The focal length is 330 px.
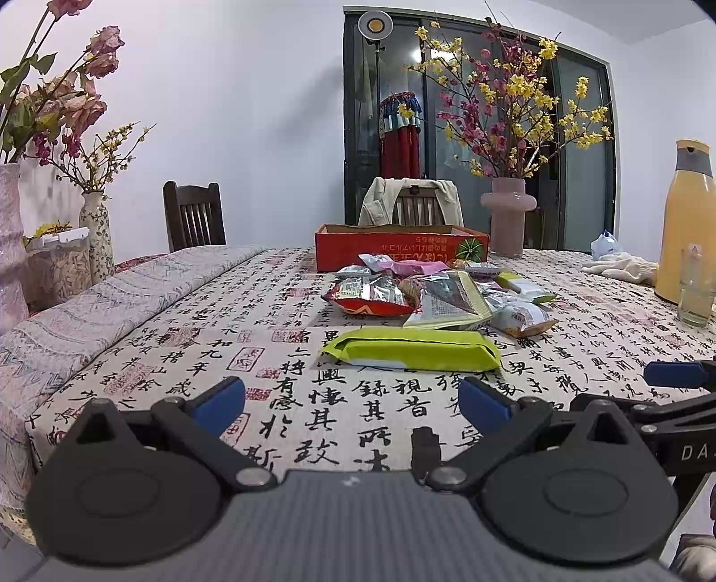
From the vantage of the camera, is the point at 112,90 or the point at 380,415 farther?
the point at 112,90

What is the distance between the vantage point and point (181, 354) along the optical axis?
0.915ft

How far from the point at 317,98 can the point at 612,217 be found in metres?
2.55

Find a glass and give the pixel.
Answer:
(696,287)

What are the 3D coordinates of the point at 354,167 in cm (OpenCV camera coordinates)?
(1.0, -84.1, 205.8)

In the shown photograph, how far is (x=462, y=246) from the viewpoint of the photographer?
58.9cm

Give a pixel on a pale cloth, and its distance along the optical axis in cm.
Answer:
(624, 269), 54.5 cm

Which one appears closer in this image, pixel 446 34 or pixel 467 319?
pixel 467 319

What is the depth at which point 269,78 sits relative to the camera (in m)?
1.76

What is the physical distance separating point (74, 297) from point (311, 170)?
1794 mm

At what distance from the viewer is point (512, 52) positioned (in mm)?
589

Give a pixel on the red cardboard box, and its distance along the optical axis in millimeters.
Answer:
[400, 246], 588 millimeters

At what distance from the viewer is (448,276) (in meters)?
0.39

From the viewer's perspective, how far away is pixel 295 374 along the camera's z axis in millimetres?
254

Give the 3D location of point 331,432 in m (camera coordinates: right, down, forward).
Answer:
(-0.013, 0.080, 0.187)

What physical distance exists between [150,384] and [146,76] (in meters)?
1.00

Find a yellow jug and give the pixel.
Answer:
(689, 215)

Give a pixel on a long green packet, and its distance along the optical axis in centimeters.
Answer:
[409,349], 25.7 centimeters

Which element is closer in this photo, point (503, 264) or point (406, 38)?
point (503, 264)

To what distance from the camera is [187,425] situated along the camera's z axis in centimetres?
7.5

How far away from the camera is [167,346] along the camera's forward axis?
294 mm

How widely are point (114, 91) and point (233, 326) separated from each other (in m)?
0.79
